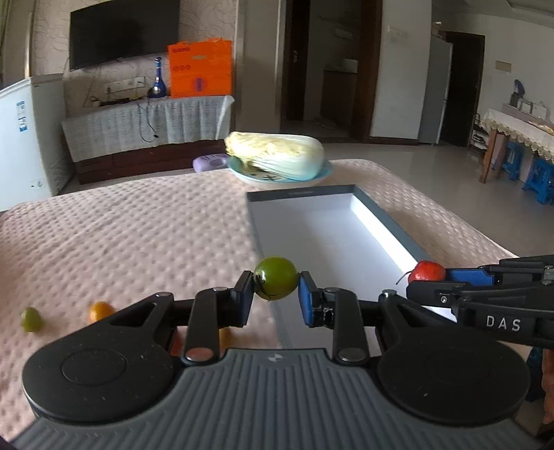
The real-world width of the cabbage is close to 8.0 cm.
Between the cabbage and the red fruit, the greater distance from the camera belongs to the cabbage.
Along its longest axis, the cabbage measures 20.4 cm.
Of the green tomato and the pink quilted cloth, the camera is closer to the green tomato.
